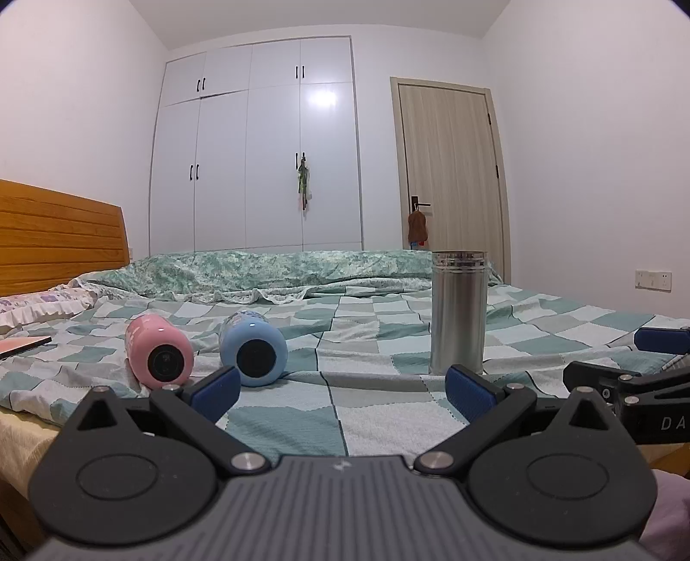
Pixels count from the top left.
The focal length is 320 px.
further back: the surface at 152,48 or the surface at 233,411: The surface at 152,48
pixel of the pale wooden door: 449,164
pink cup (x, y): 158,351
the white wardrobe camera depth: 7.2 feet
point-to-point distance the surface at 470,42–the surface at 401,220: 6.4 feet
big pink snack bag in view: No
